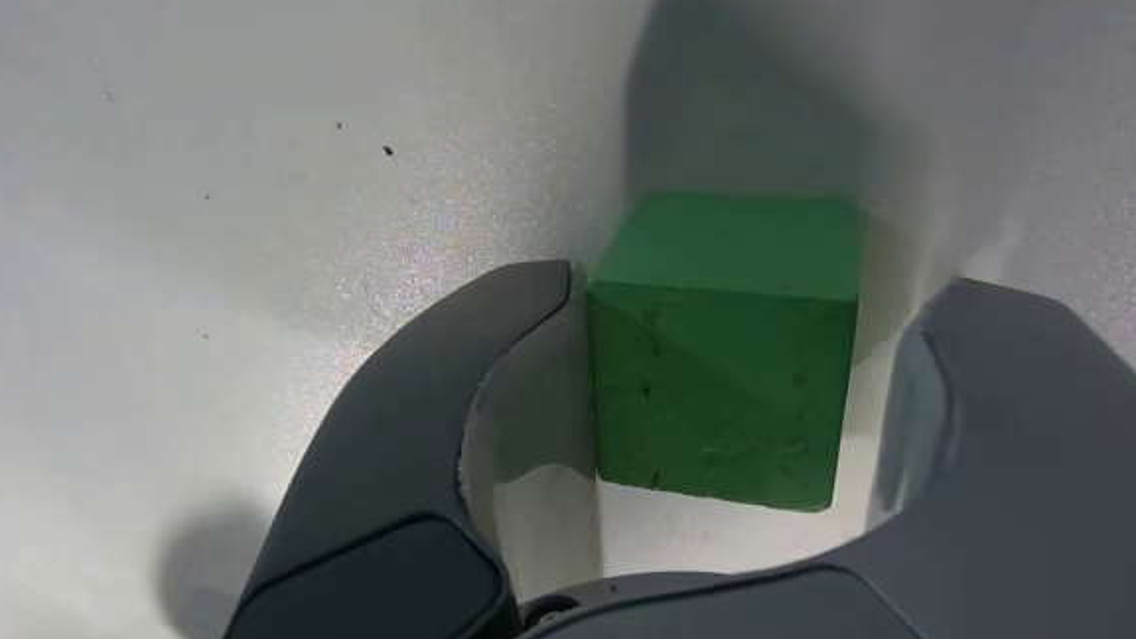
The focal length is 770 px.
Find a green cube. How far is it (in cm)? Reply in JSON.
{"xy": [720, 296], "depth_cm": 10.5}
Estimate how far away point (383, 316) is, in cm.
18.3
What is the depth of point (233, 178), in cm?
17.5
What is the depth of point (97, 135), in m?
0.180
